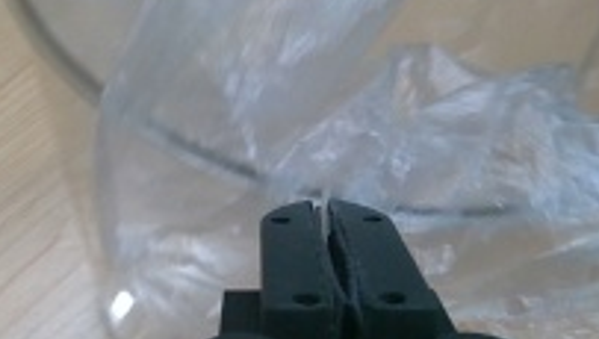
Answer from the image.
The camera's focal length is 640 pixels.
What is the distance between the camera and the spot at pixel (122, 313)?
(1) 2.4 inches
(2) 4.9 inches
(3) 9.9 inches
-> 3
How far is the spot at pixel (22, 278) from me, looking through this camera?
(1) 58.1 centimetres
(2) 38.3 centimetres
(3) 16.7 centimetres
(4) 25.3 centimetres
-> 4
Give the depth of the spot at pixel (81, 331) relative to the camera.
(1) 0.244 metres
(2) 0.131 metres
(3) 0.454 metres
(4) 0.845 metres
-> 1
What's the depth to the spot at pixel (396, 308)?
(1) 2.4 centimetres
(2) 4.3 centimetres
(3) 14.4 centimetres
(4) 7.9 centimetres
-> 4
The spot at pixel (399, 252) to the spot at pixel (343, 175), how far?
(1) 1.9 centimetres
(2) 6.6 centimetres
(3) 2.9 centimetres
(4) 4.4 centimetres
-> 2
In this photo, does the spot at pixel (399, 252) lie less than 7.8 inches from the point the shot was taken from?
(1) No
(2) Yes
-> 2
